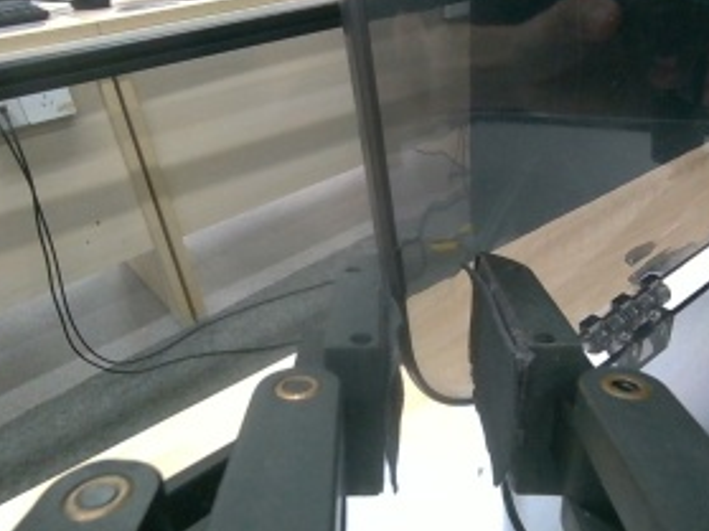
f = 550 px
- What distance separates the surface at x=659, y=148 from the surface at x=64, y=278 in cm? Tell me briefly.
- Best guess: 126.7 centimeters.
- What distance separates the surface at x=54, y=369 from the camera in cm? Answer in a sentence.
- It's roughly 136.4 centimeters from the lens.
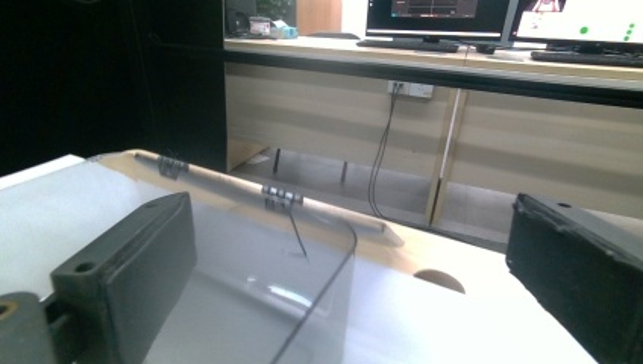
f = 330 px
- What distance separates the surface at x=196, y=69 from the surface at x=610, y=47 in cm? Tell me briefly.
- Best guess: 154.0 centimeters.
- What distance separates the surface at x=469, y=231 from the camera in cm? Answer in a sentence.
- It's roughly 149.6 centimeters from the lens.
